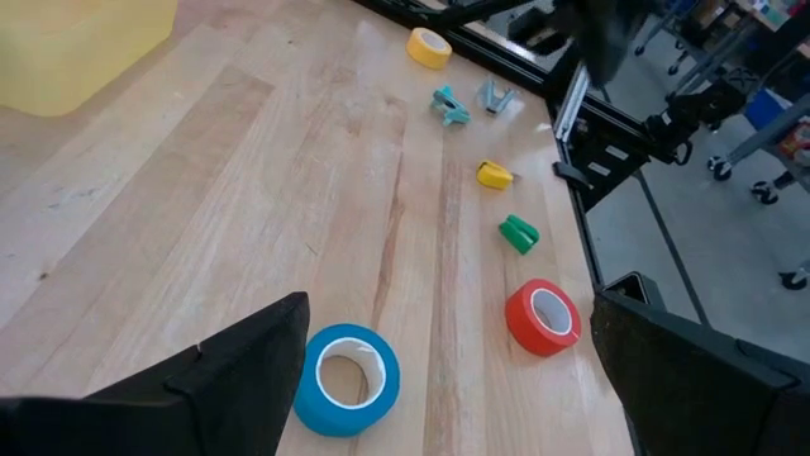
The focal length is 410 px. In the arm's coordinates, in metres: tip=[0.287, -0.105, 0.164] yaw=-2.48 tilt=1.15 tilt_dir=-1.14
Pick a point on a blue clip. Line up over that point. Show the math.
Blue clip: pixel (457, 114)
Spot straight below the gripper: below the image
Error right in the image ≈ 0.121 m
Error up in the image ≈ 0.385 m
Image right, in the arm's axes = (cos(yaw), sin(yaw)) = (cos(-2.48), sin(-2.48)) = (-0.789, -0.614)
Image up, in the arm's axes = (-sin(yaw), cos(yaw)) = (0.614, -0.789)
Move = error right · image right + error up · image up = 0.121 · (-0.789, -0.614) + 0.385 · (0.614, -0.789) = (0.141, -0.378) m
New position = tip + move = (0.287, -0.105) + (0.141, -0.378) = (0.428, -0.483) m
Length of the move = √(0.141² + (-0.378)²) = 0.403 m
Already lined up (within 0.02 m)? 0.403 ≥ 0.02, so no
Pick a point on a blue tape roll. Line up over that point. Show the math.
Blue tape roll: pixel (333, 418)
Spot straight below the gripper: below the image
Error right in the image ≈ 0.016 m
Error up in the image ≈ 0.016 m
Image right, in the arm's axes = (cos(yaw), sin(yaw)) = (cos(-2.48), sin(-2.48)) = (-0.789, -0.614)
Image up, in the arm's axes = (-sin(yaw), cos(yaw)) = (0.614, -0.789)
Move = error right · image right + error up · image up = 0.016 · (-0.789, -0.614) + 0.016 · (0.614, -0.789) = (-0.003, -0.022) m
New position = tip + move = (0.287, -0.105) + (-0.003, -0.022) = (0.284, -0.127) m
Length of the move = √((-0.003)² + (-0.022)²) = 0.022 m
Already lined up (within 0.02 m)? 0.022 ≥ 0.02, so no
